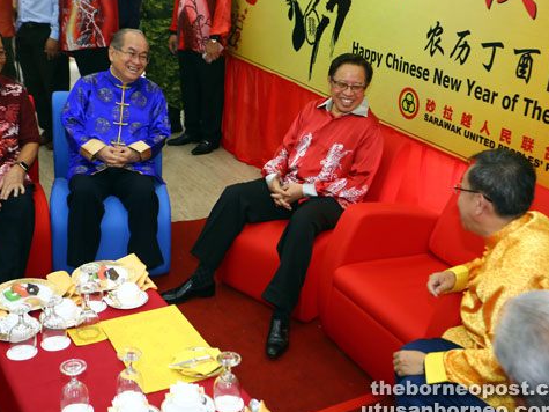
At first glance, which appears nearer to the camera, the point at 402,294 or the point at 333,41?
the point at 402,294

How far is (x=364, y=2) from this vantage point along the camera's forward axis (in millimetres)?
3228

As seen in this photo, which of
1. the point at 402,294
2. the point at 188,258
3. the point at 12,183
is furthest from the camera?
the point at 188,258

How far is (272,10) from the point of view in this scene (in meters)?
4.14

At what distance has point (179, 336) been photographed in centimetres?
189

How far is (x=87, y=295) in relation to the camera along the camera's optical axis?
200 centimetres

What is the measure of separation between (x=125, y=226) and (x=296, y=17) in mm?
1901

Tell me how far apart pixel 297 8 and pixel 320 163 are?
4.88 feet

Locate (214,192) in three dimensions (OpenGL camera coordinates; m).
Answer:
(-0.41, 0.09, -4.07)

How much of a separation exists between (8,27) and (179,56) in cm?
122

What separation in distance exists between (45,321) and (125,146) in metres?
1.29

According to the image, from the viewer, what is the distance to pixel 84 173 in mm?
2879

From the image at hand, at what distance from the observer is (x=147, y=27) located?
482cm

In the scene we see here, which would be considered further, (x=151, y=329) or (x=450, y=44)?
(x=450, y=44)

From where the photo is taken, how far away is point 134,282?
2.14 meters

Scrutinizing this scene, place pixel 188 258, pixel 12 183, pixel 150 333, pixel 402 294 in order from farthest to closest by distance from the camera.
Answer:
pixel 188 258 → pixel 12 183 → pixel 402 294 → pixel 150 333

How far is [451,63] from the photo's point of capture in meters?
2.75

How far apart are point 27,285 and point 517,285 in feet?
5.10

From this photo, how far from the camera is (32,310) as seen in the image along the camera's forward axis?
6.40ft

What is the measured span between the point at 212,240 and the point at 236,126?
2.16 meters

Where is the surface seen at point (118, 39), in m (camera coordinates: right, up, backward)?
(-0.75, 0.79, -2.85)

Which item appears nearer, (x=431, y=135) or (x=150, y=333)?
(x=150, y=333)

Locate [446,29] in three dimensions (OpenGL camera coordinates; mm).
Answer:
(791, 810, -2742)
